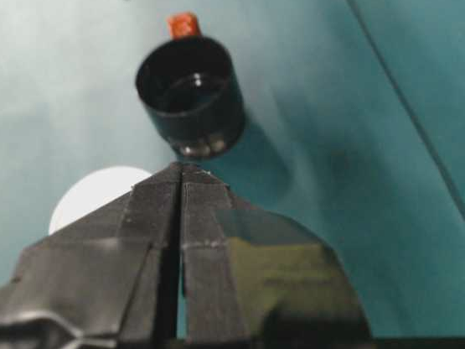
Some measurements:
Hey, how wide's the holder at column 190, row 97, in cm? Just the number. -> 6.6
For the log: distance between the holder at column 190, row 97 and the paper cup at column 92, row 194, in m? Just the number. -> 0.129
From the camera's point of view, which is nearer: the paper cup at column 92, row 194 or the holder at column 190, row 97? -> paper cup
